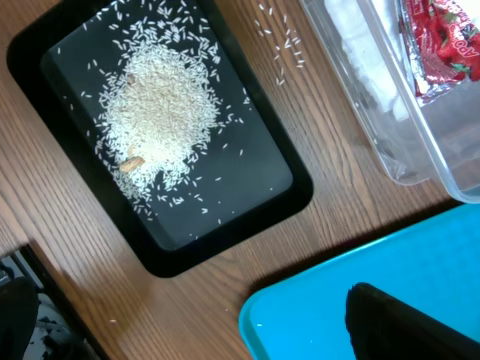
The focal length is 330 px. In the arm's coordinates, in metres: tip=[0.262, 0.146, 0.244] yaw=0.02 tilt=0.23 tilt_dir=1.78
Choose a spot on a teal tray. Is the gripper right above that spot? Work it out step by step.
Teal tray: pixel (439, 264)
Going straight down, the gripper lands at: (203, 158)
Offset right in the image ≈ 0.261 m
Offset up in the image ≈ -0.111 m
Image right, in the arm's axes = (cos(yaw), sin(yaw)) = (cos(0.02), sin(0.02)) = (1.000, 0.020)
Image up, in the arm's axes = (-sin(yaw), cos(yaw)) = (-0.020, 1.000)
Move = offset right * image right + offset up * image up = 0.261 * (1.000, 0.020) + (-0.111) * (-0.020, 1.000) = (0.263, -0.106) m
Goal = tip + move = (0.262, 0.146) + (0.263, -0.106) = (0.525, 0.040) m
Length of the move = sqrt(0.263^2 + (-0.106)^2) = 0.284 m
Lined up (within 0.02 m)? 0.284 >= 0.02, so no
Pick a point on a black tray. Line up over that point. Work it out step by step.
Black tray: pixel (262, 191)
Going straight down, the gripper lands at: (203, 158)
Offset right in the image ≈ 0.063 m
Offset up in the image ≈ -0.034 m
Image right, in the arm's axes = (cos(yaw), sin(yaw)) = (cos(0.02), sin(0.02)) = (1.000, 0.020)
Image up, in the arm's axes = (-sin(yaw), cos(yaw)) = (-0.020, 1.000)
Move = offset right * image right + offset up * image up = 0.063 * (1.000, 0.020) + (-0.034) * (-0.020, 1.000) = (0.064, -0.033) m
Goal = tip + move = (0.262, 0.146) + (0.064, -0.033) = (0.326, 0.113) m
Length of the move = sqrt(0.064^2 + (-0.033)^2) = 0.072 m
Lined up before the move (within 0.02 m)? 0.072 >= 0.02, so no
